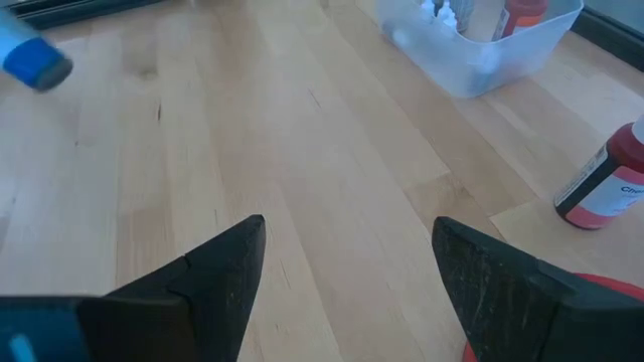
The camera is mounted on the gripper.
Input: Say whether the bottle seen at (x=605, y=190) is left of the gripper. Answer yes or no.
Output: no
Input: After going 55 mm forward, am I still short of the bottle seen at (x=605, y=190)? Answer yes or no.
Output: yes
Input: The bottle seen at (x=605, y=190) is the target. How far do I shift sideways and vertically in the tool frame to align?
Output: 171 mm right, 23 mm down
